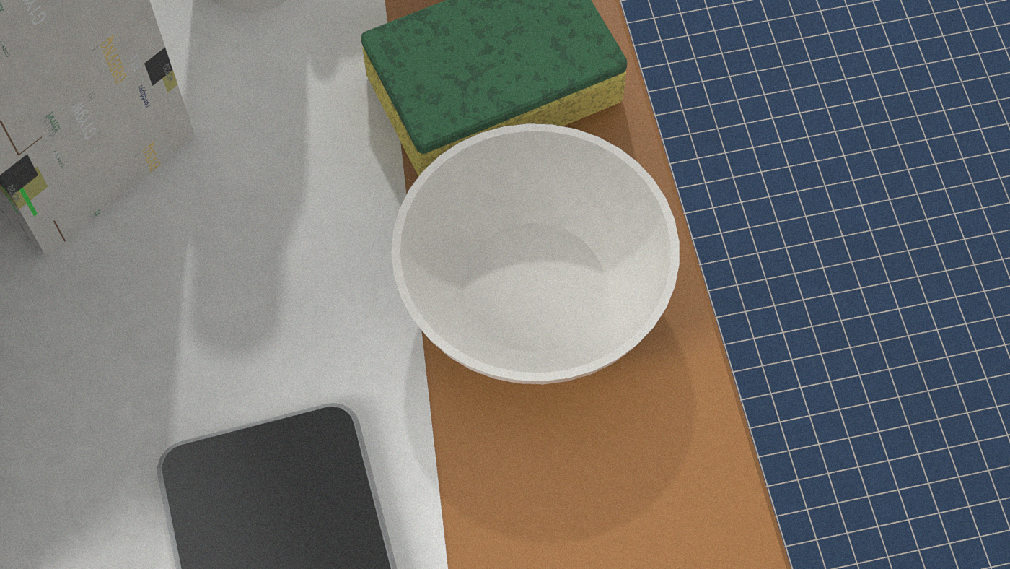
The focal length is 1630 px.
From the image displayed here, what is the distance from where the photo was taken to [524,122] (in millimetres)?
604

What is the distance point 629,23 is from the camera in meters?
1.541

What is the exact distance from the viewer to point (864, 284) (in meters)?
1.423

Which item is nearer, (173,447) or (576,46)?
(173,447)

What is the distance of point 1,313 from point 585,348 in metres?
0.211

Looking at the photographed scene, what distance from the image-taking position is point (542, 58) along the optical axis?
0.603 metres

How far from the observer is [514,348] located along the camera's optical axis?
579mm

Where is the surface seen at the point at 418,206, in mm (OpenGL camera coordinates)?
(-30, 27, -575)

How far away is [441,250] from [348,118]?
0.073 meters

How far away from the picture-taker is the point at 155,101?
1.914 feet

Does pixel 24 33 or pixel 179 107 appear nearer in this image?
pixel 24 33

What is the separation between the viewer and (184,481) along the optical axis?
0.553 m

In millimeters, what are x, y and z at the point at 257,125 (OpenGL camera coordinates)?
(-95, 61, -623)

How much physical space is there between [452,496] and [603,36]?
18.0 centimetres

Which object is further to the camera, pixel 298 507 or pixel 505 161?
pixel 505 161

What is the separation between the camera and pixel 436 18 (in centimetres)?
61.1

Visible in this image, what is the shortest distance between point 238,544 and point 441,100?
6.89 inches
